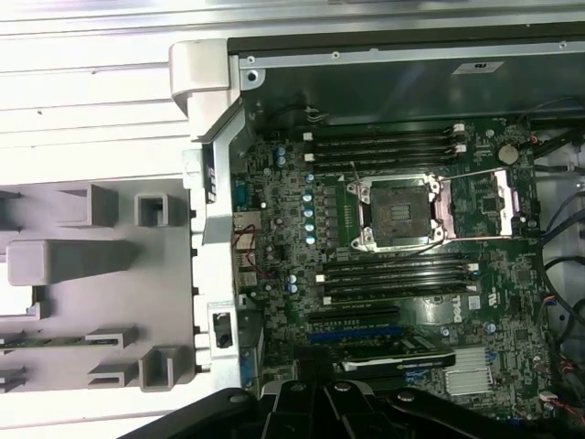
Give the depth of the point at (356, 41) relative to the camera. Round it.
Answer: Around 21 centimetres
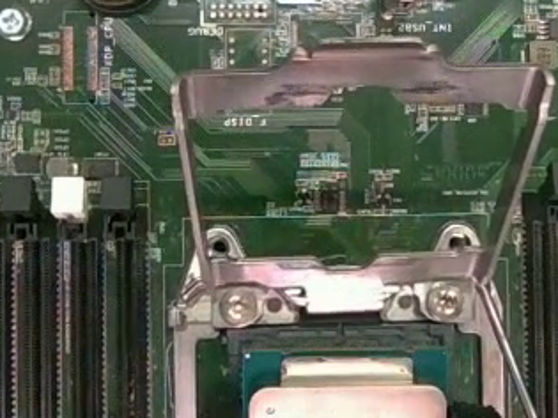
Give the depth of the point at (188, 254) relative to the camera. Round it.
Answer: Around 16 centimetres
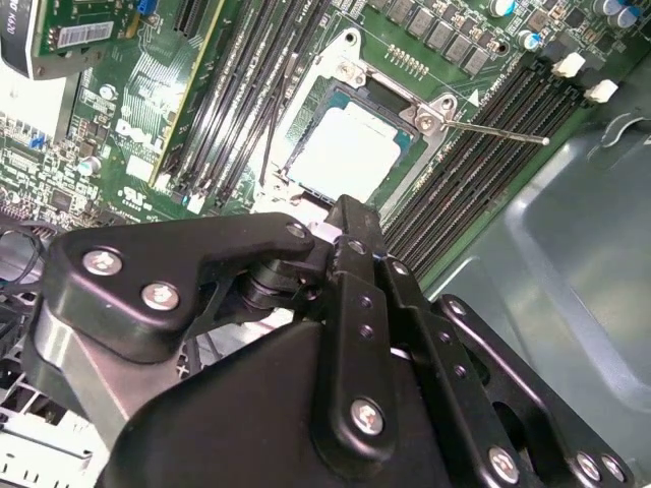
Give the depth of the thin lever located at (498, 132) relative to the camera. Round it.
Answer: Around 20 centimetres
